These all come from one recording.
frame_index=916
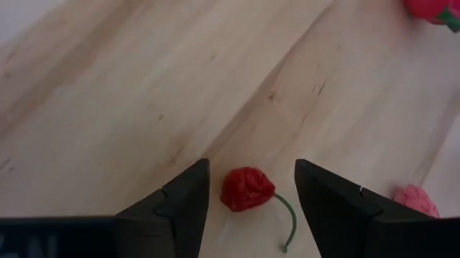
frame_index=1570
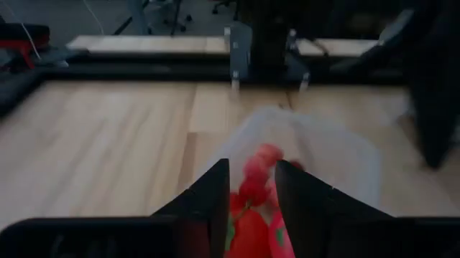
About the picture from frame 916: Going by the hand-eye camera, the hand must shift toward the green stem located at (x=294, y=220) down.
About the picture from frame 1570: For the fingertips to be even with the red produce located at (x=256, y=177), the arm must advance 3.4 inches.
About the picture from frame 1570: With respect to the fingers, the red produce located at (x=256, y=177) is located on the right.
